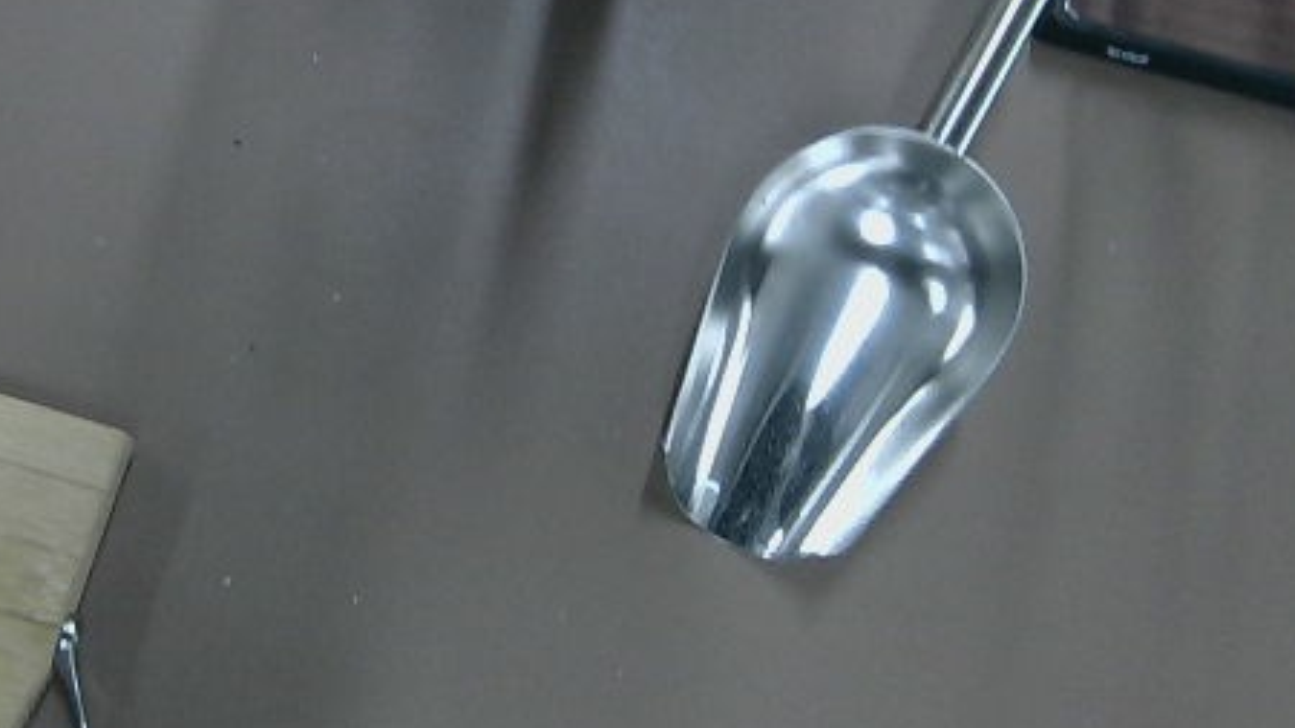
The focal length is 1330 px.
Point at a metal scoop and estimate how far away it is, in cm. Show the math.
Pixel: (867, 297)
Edge pixels: (800, 153), (1015, 327)
Apparent size = √((1015 - 800)² + (327 - 153)²) = 277 px
True size ≈ 9.0 cm
Depth = focal length × true size / apparent size = 1330 × 9.0 / 277 = 43.2 cm
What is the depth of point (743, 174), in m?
0.49
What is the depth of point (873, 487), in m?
0.44
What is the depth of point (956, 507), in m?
0.46
